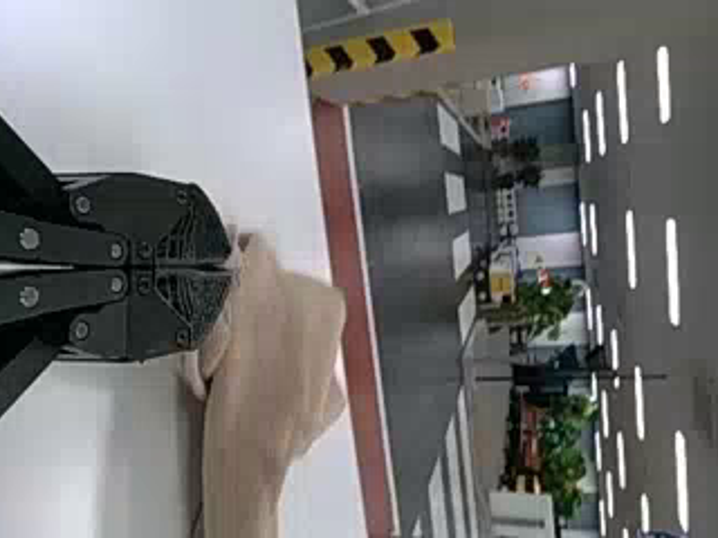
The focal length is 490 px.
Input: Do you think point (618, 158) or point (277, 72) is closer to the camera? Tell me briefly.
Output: Going with point (277, 72).
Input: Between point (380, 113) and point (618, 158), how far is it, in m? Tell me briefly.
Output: 6.33 m or so.
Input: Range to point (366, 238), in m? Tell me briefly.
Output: Maybe 3.32 m.
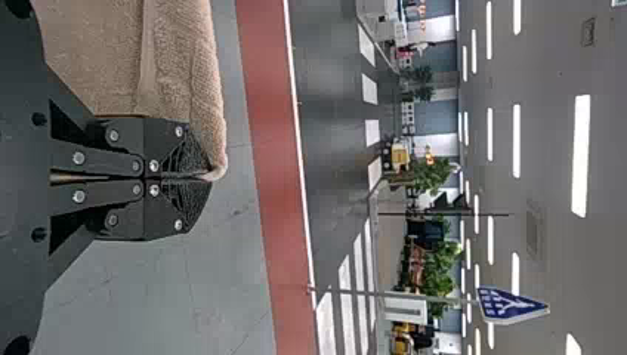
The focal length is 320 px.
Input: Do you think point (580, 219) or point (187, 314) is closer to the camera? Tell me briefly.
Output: Going with point (187, 314).
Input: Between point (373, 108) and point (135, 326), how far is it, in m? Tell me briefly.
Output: 6.93 m or so.
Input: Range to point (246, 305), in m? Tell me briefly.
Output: Maybe 2.08 m.
